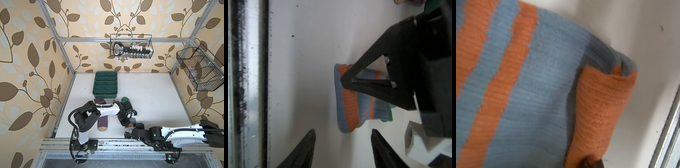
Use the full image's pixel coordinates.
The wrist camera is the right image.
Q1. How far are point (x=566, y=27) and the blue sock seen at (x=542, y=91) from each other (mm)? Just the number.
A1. 35

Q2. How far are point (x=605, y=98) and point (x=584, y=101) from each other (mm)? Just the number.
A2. 12

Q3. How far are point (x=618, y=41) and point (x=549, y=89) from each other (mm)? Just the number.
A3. 57

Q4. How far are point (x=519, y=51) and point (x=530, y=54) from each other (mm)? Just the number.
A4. 5

